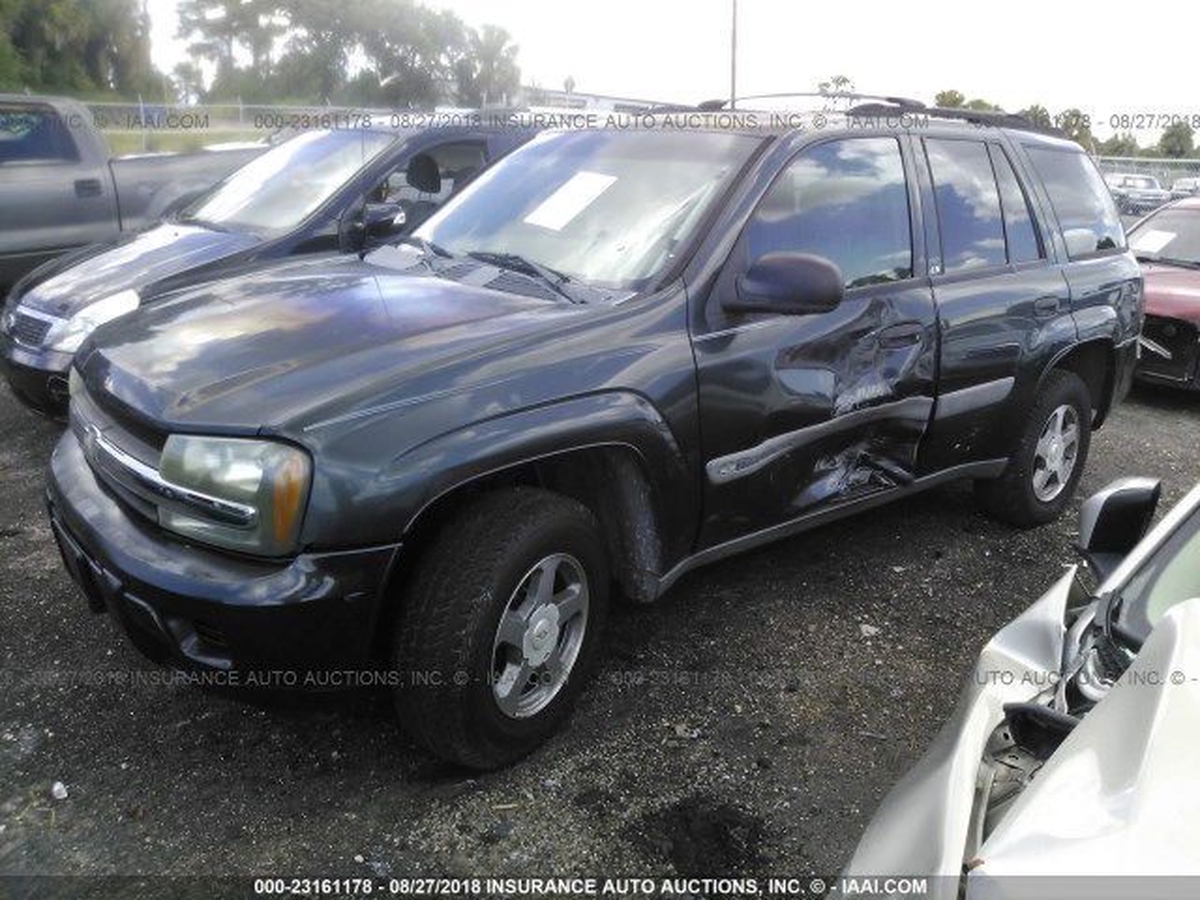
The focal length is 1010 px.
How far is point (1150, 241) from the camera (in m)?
8.000
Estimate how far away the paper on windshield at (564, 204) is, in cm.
342.6
